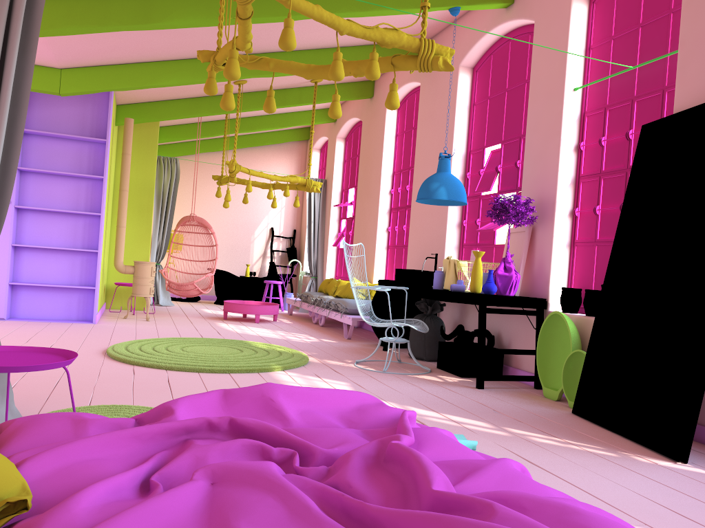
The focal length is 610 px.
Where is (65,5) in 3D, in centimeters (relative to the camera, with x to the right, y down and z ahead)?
(-235, -217, 499)

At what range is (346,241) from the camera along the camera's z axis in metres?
11.7

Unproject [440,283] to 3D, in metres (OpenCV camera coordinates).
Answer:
(0.92, 0.13, 6.42)

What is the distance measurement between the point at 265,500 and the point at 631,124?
15.4 ft

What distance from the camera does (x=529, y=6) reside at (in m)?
6.12

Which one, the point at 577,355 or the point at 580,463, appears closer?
the point at 580,463

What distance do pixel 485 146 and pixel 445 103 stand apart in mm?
953

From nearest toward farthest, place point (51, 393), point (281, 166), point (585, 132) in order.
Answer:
point (51, 393) < point (585, 132) < point (281, 166)

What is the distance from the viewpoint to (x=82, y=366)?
4.94 meters

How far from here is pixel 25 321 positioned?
7495mm

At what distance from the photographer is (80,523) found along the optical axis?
1.24 metres

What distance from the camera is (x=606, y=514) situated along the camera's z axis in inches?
69.3

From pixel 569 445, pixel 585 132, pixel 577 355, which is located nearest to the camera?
pixel 569 445

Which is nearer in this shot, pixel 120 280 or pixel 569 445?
pixel 569 445

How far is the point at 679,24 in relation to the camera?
4.61 metres

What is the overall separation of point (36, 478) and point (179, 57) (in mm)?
6527

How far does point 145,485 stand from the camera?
159cm

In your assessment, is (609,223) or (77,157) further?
(77,157)

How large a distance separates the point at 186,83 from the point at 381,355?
399 cm

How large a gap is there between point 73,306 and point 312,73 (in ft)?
16.7

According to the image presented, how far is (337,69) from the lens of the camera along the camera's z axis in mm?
3697

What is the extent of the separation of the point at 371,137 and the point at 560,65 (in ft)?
16.0

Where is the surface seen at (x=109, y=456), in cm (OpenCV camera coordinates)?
(-66, 51, 167)
